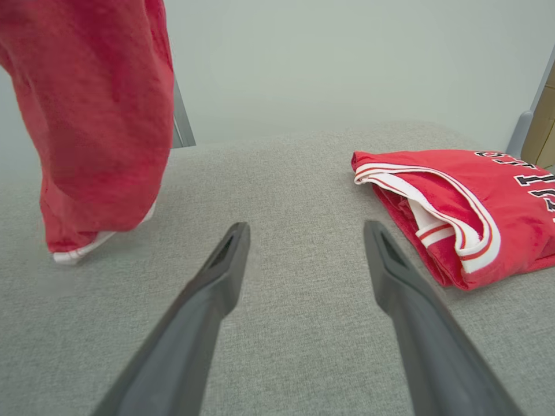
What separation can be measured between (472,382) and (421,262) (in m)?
0.191

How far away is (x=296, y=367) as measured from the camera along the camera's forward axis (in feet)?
0.586

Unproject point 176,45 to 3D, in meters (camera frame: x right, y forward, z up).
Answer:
(-0.216, 0.617, 0.350)

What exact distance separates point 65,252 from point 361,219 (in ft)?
0.865

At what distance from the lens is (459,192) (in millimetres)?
241

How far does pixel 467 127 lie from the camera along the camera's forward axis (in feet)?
2.591

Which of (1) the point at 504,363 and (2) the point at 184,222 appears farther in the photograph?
(2) the point at 184,222

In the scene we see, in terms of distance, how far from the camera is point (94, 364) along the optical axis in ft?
0.625

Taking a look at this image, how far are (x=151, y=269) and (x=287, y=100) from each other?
0.580 meters

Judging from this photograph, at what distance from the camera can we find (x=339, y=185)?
315 mm

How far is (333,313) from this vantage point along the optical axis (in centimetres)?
20.2

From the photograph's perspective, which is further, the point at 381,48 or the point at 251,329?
the point at 381,48

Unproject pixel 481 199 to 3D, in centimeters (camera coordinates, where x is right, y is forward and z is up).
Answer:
(17.8, 23.5, 0.8)

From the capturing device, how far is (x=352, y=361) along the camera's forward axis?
0.178m

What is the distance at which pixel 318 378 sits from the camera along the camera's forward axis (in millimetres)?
173

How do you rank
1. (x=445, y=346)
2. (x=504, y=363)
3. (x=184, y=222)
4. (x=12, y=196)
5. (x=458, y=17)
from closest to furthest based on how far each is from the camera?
(x=445, y=346) < (x=504, y=363) < (x=184, y=222) < (x=12, y=196) < (x=458, y=17)

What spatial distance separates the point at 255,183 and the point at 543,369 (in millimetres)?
289

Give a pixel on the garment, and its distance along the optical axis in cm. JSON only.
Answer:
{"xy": [100, 115], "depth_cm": 17.8}
